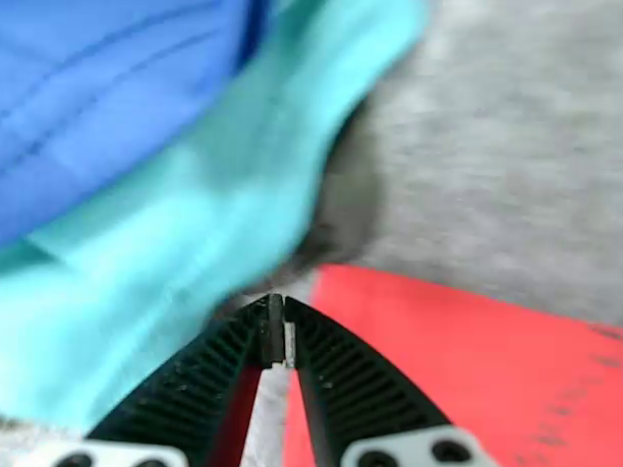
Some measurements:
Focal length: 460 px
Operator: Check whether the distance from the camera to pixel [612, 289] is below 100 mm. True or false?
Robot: false
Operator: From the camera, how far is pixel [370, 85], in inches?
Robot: Around 5.4 in.
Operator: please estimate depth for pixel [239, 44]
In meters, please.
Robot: The depth is 0.135 m.
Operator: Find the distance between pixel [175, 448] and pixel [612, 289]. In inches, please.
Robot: About 5.6 in apart.
